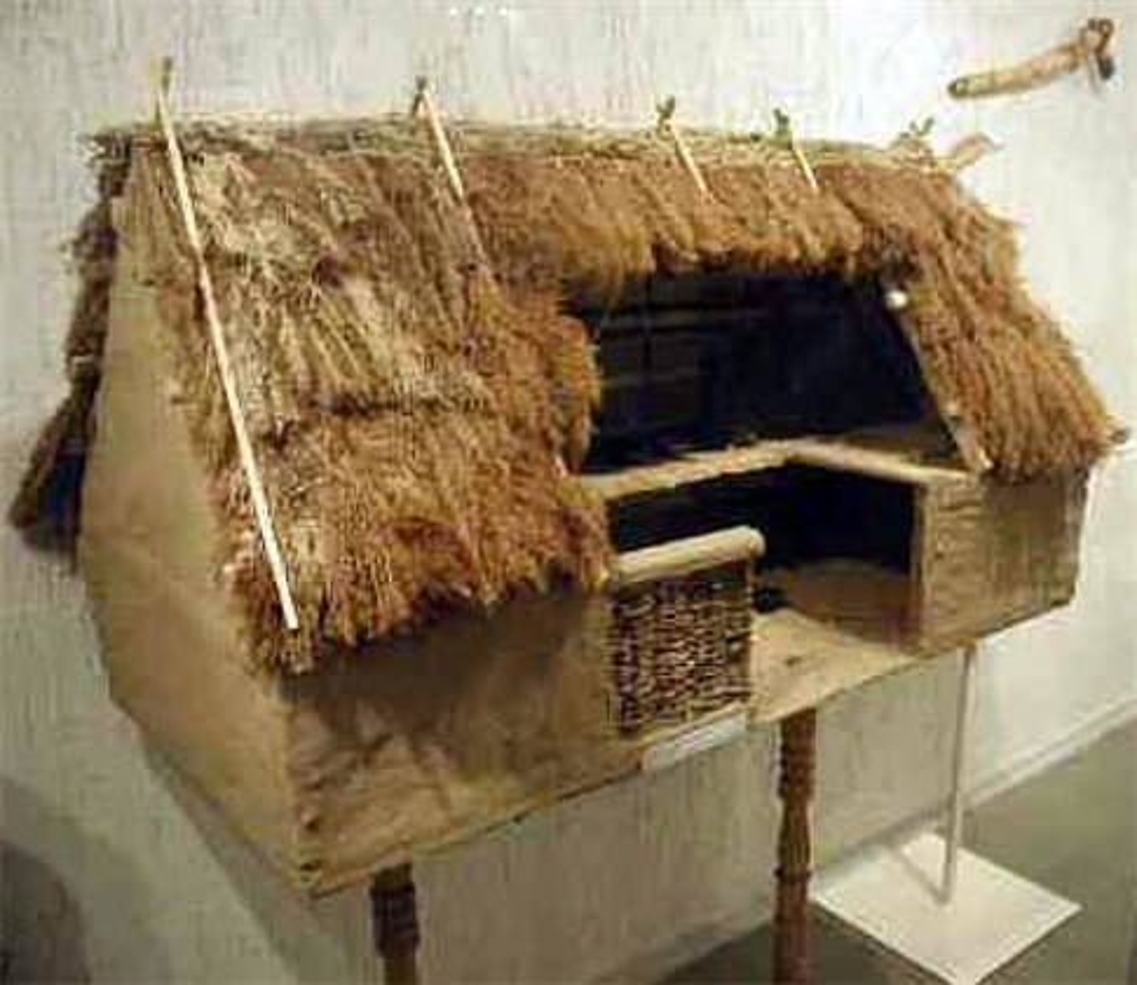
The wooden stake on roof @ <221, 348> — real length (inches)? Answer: Around 20.5 inches, longest side.
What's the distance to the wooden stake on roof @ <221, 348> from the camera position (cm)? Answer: 159.2 centimeters.
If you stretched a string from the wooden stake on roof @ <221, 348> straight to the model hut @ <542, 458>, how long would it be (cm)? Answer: About 32.2 centimeters apart.
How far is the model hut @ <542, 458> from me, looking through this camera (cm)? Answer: Roughly 168.7 centimeters.
